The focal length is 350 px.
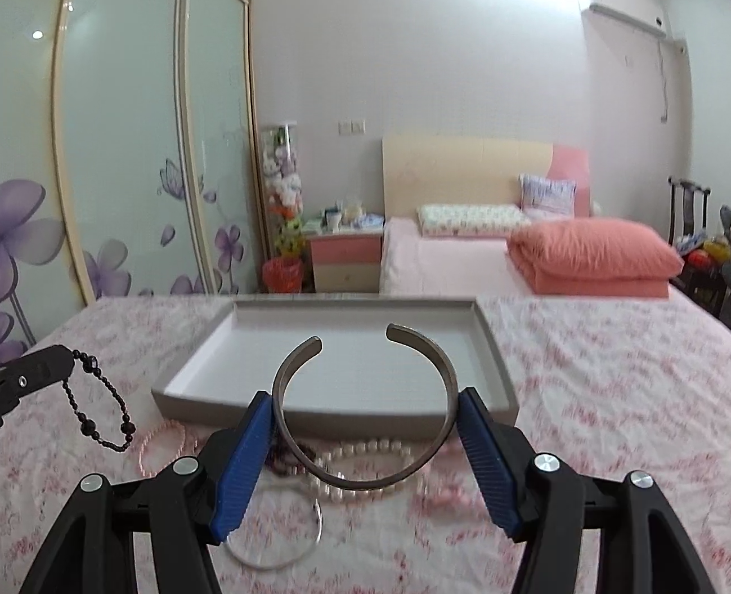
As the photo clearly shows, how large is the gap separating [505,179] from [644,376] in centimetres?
209.5

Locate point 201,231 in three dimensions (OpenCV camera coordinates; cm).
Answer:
(-82.3, -33.2, 158.6)

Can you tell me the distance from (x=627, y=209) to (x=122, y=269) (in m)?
3.211

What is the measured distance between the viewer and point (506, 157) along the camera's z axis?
204.3cm

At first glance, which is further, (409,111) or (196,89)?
(409,111)

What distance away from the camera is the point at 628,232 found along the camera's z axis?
3.559ft

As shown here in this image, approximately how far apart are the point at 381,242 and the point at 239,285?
904 mm

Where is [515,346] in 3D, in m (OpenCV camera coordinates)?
(0.174, 0.057, 0.376)

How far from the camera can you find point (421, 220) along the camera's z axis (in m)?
1.953

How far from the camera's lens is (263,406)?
0.105 meters

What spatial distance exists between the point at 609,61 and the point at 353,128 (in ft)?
6.838

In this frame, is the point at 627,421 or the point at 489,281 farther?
the point at 489,281

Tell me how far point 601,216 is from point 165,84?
110.59 inches

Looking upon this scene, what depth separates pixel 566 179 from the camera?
2014 millimetres

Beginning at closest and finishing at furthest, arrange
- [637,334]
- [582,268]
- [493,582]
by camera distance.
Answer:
[493,582]
[637,334]
[582,268]

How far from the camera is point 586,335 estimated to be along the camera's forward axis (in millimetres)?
381

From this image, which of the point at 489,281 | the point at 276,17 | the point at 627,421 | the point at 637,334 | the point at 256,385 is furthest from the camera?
the point at 276,17

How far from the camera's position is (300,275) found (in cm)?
214.0

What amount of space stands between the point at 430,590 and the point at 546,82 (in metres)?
2.684

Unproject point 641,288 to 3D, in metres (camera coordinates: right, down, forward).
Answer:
(1.082, -0.042, 1.044)

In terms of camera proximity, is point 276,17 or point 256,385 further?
point 276,17

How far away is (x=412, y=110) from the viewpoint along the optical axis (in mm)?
2045

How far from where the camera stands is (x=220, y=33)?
1502 millimetres
